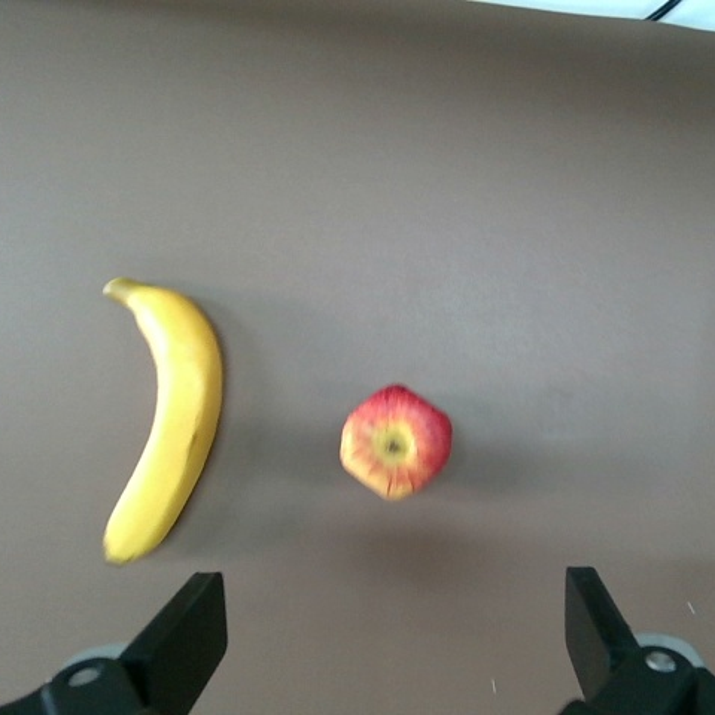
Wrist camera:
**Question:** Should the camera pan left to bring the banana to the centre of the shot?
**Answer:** yes

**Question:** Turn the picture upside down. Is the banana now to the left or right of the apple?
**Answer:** right

